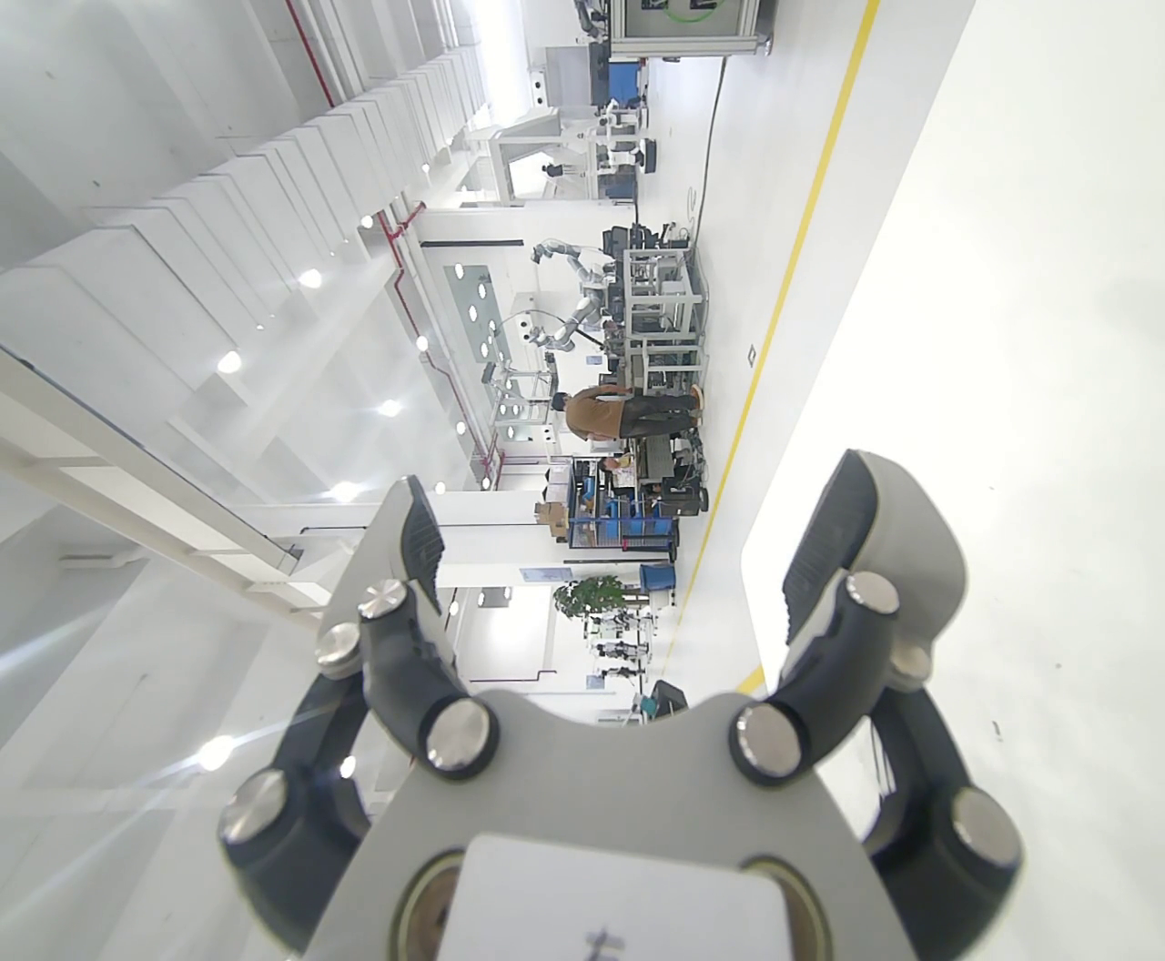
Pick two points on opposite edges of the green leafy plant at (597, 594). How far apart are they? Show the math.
Actual size ~ 106.6 cm
Edges: (556, 604), (623, 589)
Size in pixels = sqrt((623 - 556)**2 + (604 - 589)**2) = 69 px
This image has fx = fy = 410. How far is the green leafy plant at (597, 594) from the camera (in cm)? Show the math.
Distance from the camera = focal length * actual size / size in pixels = 410 * 106.6 / 69 = 633.4 cm
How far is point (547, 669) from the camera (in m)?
6.922
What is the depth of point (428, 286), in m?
6.262
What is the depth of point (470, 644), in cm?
716.7
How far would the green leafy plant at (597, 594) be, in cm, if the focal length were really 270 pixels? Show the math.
Distance from the camera = focal length * actual size / size in pixels = 270 * 106.6 / 69 = 417.1 cm
